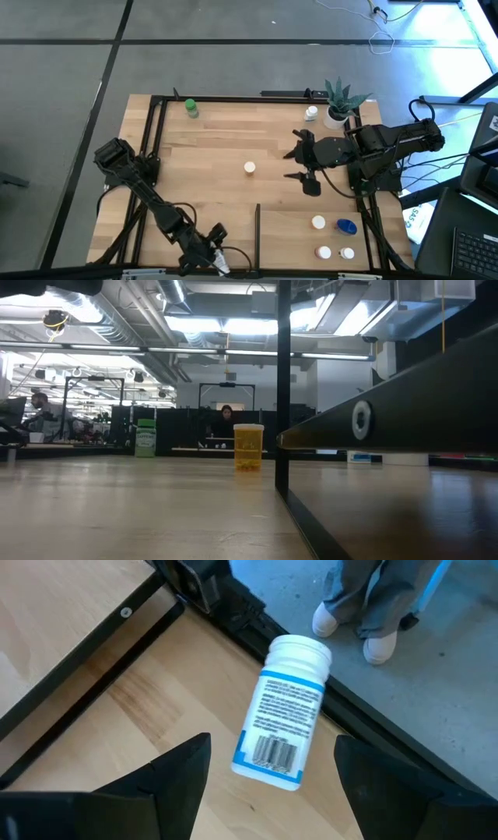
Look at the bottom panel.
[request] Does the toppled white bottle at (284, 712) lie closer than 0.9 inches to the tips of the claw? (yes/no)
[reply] no
